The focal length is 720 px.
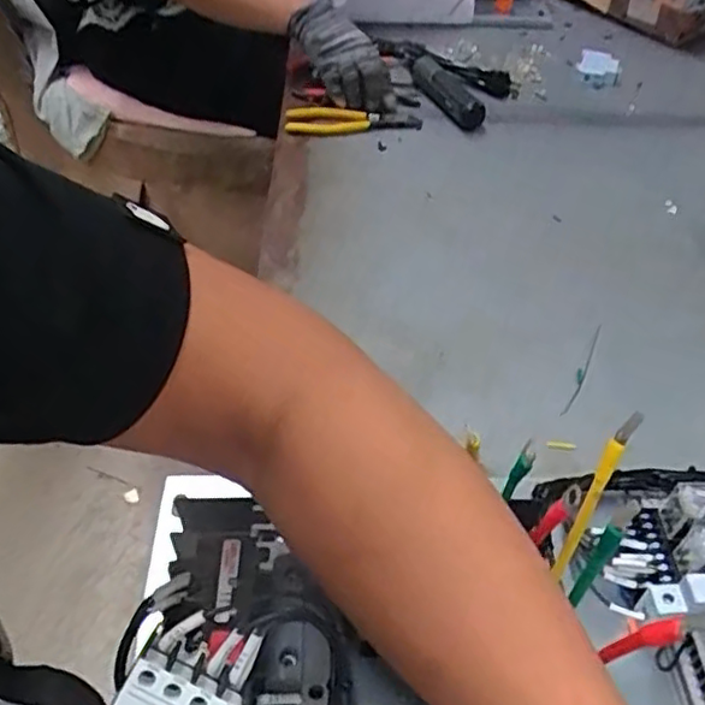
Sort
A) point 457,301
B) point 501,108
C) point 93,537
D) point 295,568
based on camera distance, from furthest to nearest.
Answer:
point 93,537, point 501,108, point 457,301, point 295,568

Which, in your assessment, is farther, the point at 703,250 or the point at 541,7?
the point at 541,7

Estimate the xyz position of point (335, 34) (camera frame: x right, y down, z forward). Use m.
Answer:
(-0.021, -0.390, 0.887)

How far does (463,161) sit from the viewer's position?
83.1 centimetres

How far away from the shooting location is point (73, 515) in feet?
3.982

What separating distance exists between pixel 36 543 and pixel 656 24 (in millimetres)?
1226

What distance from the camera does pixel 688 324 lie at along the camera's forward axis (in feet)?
2.290

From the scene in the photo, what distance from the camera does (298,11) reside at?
88.7 centimetres

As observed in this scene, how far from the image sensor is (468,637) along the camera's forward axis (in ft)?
0.844

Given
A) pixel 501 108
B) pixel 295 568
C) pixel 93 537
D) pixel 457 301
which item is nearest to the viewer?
pixel 295 568

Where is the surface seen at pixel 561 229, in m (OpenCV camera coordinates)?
(0.218, -0.129, 0.755)

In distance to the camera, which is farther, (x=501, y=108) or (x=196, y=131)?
(x=196, y=131)

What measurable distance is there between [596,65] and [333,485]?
2.837ft

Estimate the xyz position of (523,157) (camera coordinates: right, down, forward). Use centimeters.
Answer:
(19.8, -22.6, 83.7)

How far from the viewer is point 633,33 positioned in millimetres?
1046

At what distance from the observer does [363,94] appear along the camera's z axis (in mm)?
874

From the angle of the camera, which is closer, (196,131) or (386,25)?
(386,25)

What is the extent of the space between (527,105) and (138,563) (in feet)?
2.897

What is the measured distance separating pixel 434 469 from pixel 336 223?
56.3 centimetres

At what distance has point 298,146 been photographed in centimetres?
85.5

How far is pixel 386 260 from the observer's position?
2.539 ft

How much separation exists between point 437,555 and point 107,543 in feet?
3.391

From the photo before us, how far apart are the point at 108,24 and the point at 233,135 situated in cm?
25.3
